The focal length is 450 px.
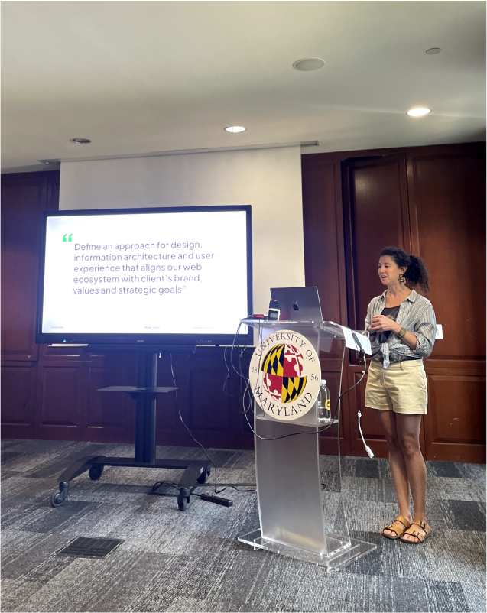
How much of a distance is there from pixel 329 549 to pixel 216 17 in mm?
2599

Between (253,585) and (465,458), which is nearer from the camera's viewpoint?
(253,585)

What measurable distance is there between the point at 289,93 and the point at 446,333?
2.32m

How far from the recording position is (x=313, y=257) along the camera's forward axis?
4.07 metres

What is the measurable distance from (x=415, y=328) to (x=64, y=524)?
2.15 m

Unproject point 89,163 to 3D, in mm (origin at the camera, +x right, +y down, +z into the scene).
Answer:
(-1475, -1376, 4293)

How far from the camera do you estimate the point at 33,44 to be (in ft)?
8.19

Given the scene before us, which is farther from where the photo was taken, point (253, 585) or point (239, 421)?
point (239, 421)

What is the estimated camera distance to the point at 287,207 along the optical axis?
13.0 ft

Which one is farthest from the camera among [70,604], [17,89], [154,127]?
[154,127]

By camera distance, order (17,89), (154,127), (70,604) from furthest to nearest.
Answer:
1. (154,127)
2. (17,89)
3. (70,604)

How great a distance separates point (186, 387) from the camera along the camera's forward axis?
409 centimetres

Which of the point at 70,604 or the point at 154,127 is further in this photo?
the point at 154,127

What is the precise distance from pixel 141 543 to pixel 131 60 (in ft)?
8.75

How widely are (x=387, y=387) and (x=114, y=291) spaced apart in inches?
78.5

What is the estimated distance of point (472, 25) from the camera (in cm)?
235

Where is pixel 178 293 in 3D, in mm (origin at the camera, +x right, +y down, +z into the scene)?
(-463, -95, 3186)

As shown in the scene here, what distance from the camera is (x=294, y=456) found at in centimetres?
206

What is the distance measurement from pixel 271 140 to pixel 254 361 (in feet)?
7.98

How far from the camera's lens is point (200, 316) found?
124 inches

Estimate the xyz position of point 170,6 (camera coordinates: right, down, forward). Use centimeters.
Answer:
(-35, -145, 216)

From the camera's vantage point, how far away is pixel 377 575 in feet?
6.16

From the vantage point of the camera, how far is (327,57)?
2.62 m
